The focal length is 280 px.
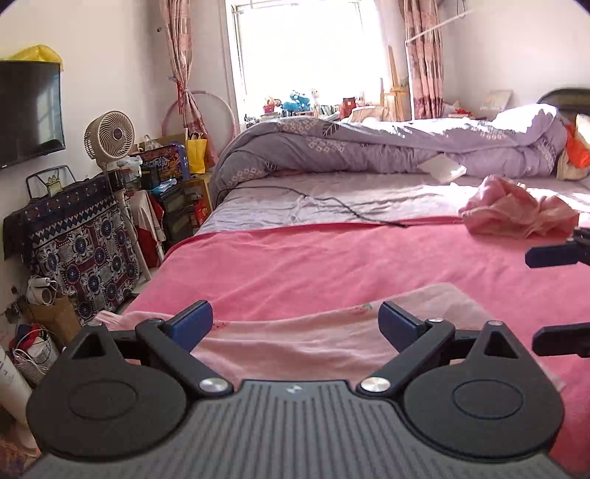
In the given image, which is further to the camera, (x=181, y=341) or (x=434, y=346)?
(x=181, y=341)

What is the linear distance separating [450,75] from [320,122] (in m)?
2.063

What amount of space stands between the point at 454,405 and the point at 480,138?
1251 mm

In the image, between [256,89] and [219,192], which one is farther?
[256,89]

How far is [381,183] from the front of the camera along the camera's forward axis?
0.885m

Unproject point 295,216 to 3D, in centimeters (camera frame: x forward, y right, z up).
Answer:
(64.1, -0.3, 5.2)

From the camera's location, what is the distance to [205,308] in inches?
5.24

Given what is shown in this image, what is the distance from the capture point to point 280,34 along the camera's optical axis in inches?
100.71

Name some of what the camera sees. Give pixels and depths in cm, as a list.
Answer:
- pink blanket (332, 265): 40.4 cm

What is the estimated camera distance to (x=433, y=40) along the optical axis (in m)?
1.779

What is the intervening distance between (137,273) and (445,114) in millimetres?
2698

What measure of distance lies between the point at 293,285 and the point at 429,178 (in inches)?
30.98

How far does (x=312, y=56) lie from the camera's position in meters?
2.675

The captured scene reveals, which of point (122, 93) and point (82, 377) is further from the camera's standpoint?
point (122, 93)

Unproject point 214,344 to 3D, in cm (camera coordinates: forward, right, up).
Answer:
(22.1, -7.2, -9.2)

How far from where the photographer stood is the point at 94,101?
130.8 centimetres

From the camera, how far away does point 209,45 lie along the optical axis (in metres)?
2.020

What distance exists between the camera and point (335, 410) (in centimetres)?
5.2
